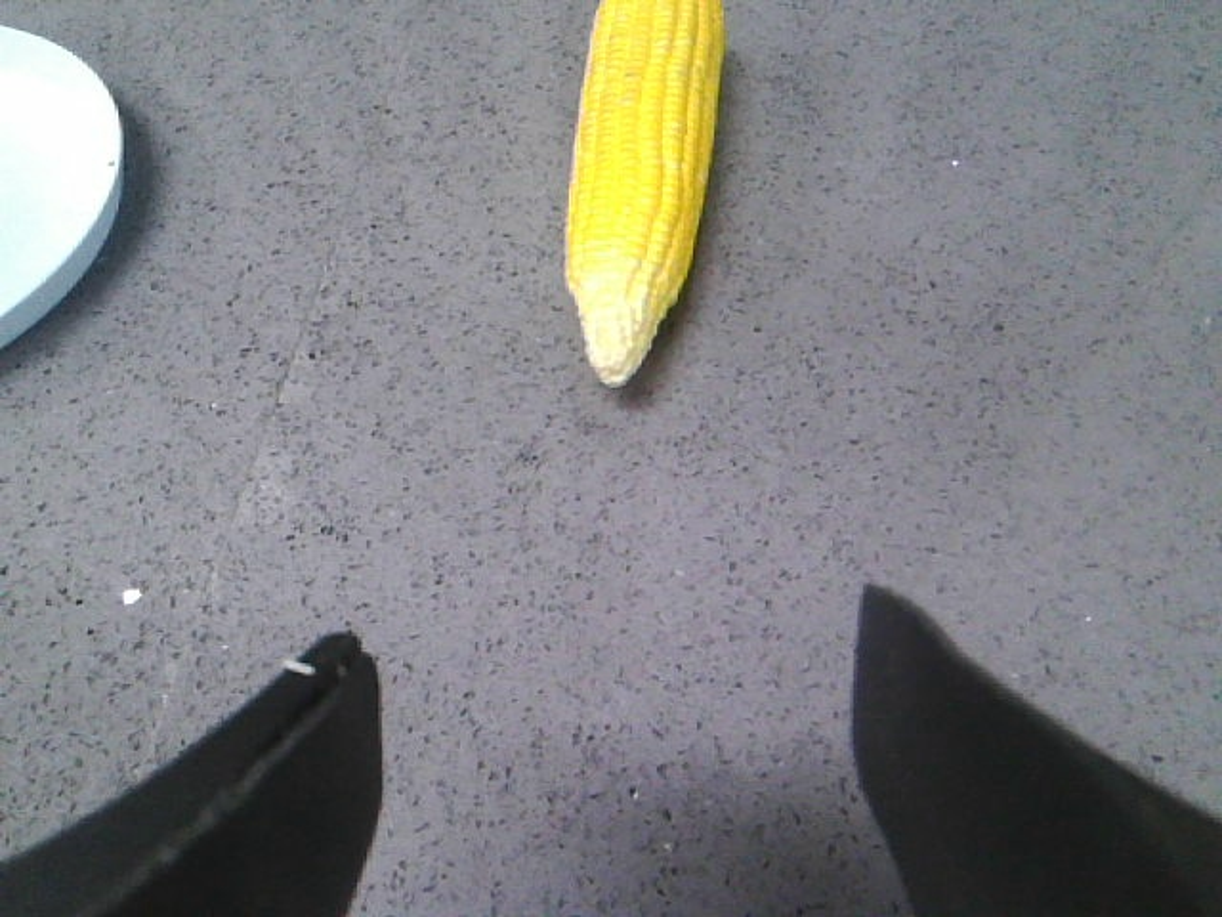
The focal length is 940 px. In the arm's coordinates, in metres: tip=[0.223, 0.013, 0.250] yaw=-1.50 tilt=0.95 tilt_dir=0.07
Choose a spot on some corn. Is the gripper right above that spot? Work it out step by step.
Corn: pixel (642, 148)
Spot straight below the gripper: (629, 885)
Error right in the picture ≈ 0.009 m
Error up in the picture ≈ 0.211 m
Picture right, in the arm's axes = (cos(yaw), sin(yaw)) = (cos(-1.50), sin(-1.50)) = (0.071, -0.997)
Picture up, in the arm's axes = (-sin(yaw), cos(yaw)) = (0.997, 0.071)
Move = error right · picture right + error up · picture up = 0.009 · (0.071, -0.997) + 0.211 · (0.997, 0.071) = (0.211, 0.006) m
Goal = tip + move = (0.223, 0.013) + (0.211, 0.006) = (0.434, 0.019) m
Length of the move = √(0.211² + 0.006²) = 0.211 m
Lined up (within 0.02 m)? 0.211 ≥ 0.02, so no
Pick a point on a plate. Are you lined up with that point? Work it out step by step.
Plate: pixel (62, 134)
Spot straight below the gripper: (629, 885)
Error right in the picture ≈ -0.209 m
Error up in the picture ≈ 0.259 m
Picture right, in the arm's axes = (cos(yaw), sin(yaw)) = (cos(-1.50), sin(-1.50)) = (0.071, -0.997)
Picture up, in the arm's axes = (-sin(yaw), cos(yaw)) = (0.997, 0.071)
Move = error right · picture right + error up · picture up = -0.209 · (0.071, -0.997) + 0.259 · (0.997, 0.071) = (0.243, 0.227) m
Goal = tip + move = (0.223, 0.013) + (0.243, 0.227) = (0.466, 0.240) m
Length of the move = √(0.243² + 0.227²) = 0.333 m
Lined up (within 0.02 m)? 0.333 ≥ 0.02, so no
